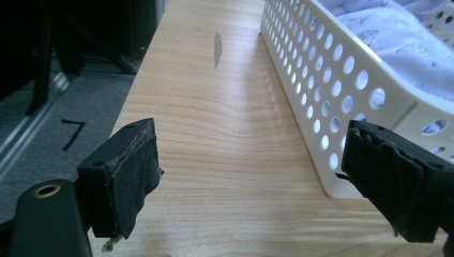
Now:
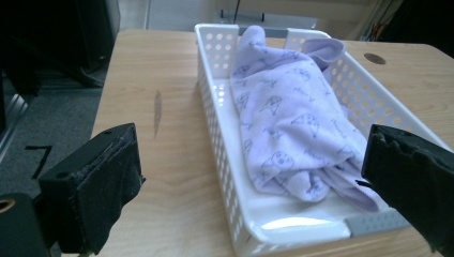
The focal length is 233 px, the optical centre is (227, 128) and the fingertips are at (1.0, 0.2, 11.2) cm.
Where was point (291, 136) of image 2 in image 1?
[397, 67]
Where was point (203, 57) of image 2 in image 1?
out of view
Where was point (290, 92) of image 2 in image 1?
[390, 24]
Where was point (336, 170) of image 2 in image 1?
out of view
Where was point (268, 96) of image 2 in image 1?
[356, 33]
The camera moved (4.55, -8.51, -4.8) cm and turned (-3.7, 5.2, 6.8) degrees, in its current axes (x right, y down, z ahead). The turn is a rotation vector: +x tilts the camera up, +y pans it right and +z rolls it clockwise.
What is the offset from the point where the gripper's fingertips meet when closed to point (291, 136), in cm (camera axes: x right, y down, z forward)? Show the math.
Same point in image 1: (397, 67)
Lens distortion: small
With the camera's turn undone = (397, 67) rotated by (3.7, -5.2, -6.8) degrees = (361, 37)
Shift in y = 37 - 136 = -99 px
Pixels from centre = 37 - 128 = -91 px
Depth = (focal length · move down - pixels from centre · move ahead) / shift = (233 · (-8.51) - (-91) · (-4.8)) / (-99) = (-1982.83 - 436.8) / (-99) = -2419.63 / (-99) = 24.4 cm
Right of the camera = (x - centre x) · depth / focal length = (291 - 227) · 24.4 / 233 = 6.7 cm
Down from the camera = (y - centre y) · depth / focal length = (136 - 128) · 24.4 / 233 = 0.8 cm
From the fingertips = (right, down, depth) - fingertips = (6.7, 0.8, 24.4) - (1.0, 0.2, 11.2) = (5.7, 0.6, 13.2) cm
Is that point where the fingertips would close? no
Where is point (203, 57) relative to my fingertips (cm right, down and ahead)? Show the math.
Same point in image 1: out of view, so can't triangulate
Depth ≈ 26.3 cm
Right of the camera = (x - centre x) · depth / focal length = (203 - 227) · 26.3 / 233 = -2.7 cm
Down from the camera = (y - centre y) · depth / focal length = (57 - 128) · 26.3 / 233 = -8.0 cm
From the fingertips = (right, down, depth) - fingertips = (-2.7, -8.0, 26.3) - (1.0, 0.2, 11.2) = (-3.7, -8.2, 15.1) cm
Is that point where the fingertips would close? no
